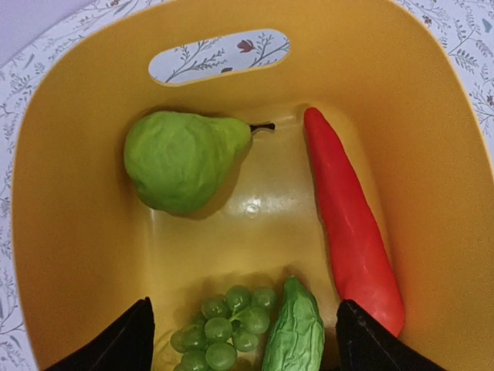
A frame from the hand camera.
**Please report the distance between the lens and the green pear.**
I'd say 142mm.

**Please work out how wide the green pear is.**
My estimate is 66mm.

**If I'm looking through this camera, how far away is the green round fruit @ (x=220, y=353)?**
Close to 138mm.

